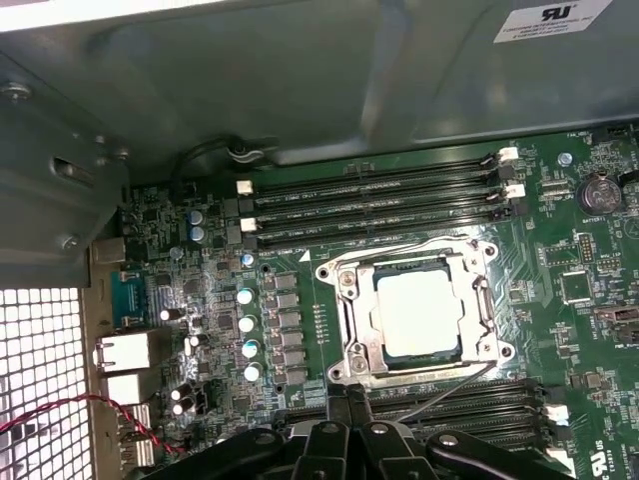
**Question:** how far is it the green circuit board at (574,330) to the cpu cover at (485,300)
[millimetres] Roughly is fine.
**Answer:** 54 millimeters.

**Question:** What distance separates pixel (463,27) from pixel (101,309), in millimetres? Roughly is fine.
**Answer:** 201 millimeters.

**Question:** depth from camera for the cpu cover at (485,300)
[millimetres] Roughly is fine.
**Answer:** 213 millimeters.

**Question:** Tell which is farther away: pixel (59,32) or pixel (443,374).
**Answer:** Pixel (443,374).

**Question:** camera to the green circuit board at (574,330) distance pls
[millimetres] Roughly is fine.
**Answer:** 217 millimeters.

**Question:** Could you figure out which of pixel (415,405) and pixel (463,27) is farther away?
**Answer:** Pixel (415,405).

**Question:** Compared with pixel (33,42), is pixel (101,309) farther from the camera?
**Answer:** Yes.

